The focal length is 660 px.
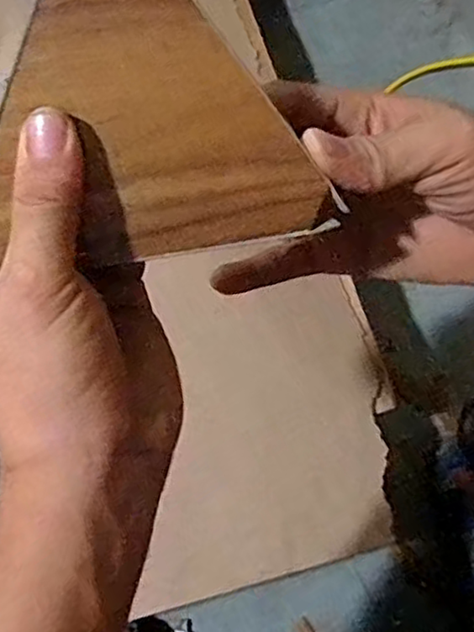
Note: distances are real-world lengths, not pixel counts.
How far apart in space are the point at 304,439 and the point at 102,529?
368 millimetres

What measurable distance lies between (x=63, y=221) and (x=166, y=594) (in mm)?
398

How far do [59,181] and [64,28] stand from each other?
56 mm

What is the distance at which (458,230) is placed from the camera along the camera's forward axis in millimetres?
314

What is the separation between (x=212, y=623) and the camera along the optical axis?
25.39 inches

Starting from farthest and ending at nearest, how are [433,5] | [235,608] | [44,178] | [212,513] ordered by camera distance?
[433,5], [235,608], [212,513], [44,178]

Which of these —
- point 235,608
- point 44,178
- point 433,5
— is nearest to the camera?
point 44,178

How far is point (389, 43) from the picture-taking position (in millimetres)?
911

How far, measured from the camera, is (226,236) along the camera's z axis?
0.265 m

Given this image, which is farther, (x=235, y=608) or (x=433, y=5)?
(x=433, y=5)

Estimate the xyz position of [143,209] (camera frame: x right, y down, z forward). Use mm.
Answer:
(-37, -42, 252)

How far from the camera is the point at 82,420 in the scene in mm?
230

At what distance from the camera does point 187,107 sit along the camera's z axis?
0.796 ft

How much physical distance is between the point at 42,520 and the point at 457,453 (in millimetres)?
554

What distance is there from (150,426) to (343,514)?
35.5 centimetres

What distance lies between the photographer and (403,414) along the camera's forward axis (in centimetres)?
71.7

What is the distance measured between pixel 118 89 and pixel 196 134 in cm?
3.4

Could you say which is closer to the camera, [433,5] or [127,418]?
[127,418]

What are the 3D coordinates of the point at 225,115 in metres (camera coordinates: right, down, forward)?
(-0.005, -0.078, 0.245)

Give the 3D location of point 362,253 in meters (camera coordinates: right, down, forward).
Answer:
(0.062, -0.033, 0.335)

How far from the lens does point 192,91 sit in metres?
0.241

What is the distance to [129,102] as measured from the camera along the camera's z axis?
239mm

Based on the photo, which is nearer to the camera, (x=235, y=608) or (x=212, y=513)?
(x=212, y=513)
